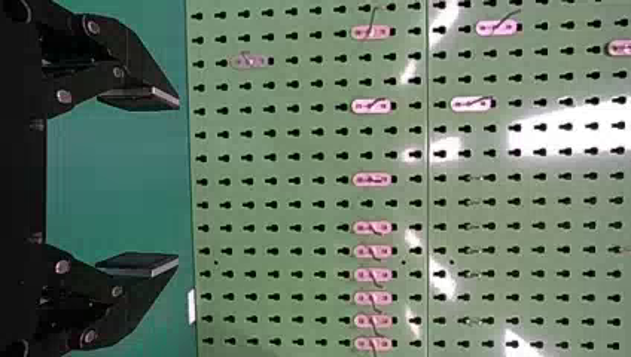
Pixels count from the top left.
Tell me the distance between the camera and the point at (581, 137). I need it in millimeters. Estimated at 643 mm.
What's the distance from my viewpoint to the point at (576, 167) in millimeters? Estimated at 647 mm.
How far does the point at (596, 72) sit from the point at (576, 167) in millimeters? roughly 193 mm
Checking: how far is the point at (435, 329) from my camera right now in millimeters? About 680 mm.
